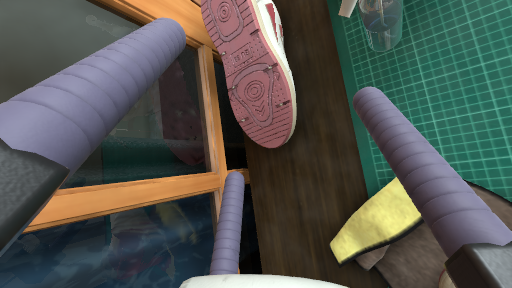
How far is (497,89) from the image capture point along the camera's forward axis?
0.213m

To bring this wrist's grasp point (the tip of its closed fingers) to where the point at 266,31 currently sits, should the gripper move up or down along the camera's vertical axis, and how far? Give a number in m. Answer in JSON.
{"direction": "up", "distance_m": 0.146}

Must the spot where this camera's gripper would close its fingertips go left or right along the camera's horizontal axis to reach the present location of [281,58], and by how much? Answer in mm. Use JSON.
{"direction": "right", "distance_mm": 37}

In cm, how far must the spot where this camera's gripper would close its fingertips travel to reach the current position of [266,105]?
17.2

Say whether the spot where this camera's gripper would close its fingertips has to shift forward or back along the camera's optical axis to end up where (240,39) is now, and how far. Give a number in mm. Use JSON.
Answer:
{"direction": "forward", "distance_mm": 156}

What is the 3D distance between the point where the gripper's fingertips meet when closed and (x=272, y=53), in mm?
180

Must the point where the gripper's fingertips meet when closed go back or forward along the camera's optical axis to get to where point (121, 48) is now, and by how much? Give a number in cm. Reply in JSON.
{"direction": "back", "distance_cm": 7.6}

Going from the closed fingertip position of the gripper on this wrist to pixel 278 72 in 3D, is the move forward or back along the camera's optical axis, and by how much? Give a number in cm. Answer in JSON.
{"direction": "forward", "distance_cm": 14.4}

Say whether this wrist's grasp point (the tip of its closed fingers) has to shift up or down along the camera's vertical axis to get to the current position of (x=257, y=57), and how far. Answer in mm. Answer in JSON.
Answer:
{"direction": "up", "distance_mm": 102}

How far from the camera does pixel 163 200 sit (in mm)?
264

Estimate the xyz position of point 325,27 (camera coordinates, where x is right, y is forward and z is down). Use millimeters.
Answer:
(108, 320, -181)

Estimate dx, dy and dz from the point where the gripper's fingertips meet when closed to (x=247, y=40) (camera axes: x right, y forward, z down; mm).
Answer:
(-14, 152, -126)

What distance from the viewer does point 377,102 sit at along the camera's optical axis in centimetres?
10.6

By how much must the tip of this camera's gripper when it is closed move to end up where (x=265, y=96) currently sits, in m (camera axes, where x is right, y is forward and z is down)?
(0.012, 0.163, -0.049)

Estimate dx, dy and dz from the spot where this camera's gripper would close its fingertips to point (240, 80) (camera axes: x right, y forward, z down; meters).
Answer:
(-0.026, 0.177, -0.077)

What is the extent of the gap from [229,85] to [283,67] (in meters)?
0.090

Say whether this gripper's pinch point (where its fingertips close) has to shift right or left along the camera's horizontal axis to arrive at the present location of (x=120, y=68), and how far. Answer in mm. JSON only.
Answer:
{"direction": "left", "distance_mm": 40}

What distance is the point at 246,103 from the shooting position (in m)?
0.322

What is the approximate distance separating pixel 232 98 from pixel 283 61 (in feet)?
0.319

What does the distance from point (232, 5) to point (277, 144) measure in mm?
209
